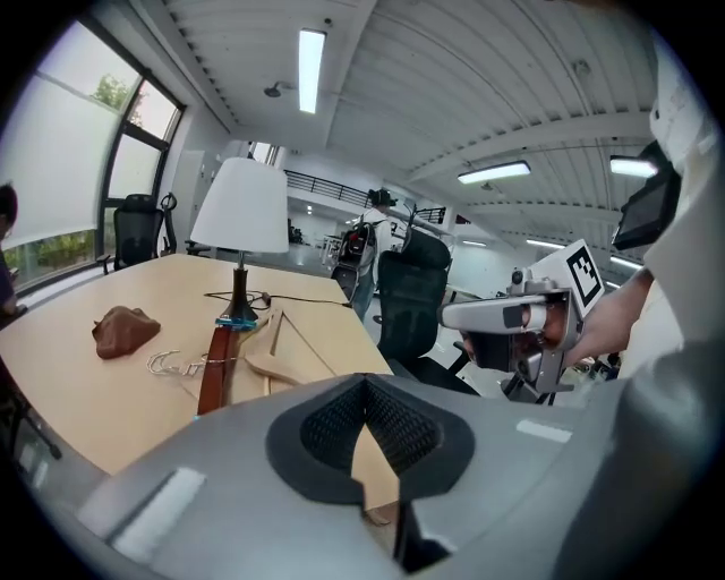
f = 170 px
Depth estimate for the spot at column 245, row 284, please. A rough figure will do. 0.4 metres
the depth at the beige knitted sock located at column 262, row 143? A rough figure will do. This image doesn't seem to have a beige knitted sock in it.
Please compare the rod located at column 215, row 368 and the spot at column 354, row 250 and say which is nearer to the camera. the rod located at column 215, row 368
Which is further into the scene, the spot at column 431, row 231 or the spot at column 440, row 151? the spot at column 431, row 231
